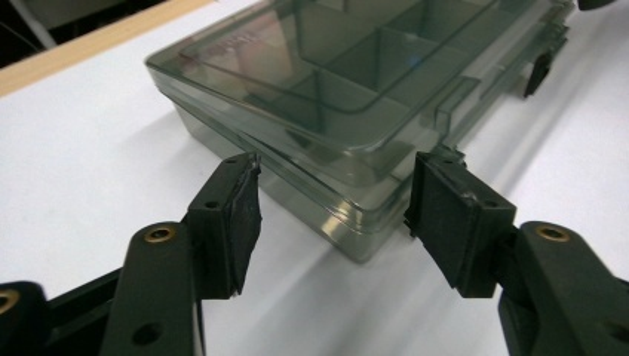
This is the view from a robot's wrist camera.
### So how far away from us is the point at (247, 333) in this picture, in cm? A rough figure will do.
Roughly 12 cm.

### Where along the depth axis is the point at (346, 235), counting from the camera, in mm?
Roughly 107 mm.

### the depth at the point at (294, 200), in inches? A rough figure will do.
Roughly 5 in.

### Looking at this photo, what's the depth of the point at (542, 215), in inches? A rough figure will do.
Roughly 5 in.

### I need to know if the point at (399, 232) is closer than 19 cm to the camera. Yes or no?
Yes.

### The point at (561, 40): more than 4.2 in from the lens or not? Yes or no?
Yes.

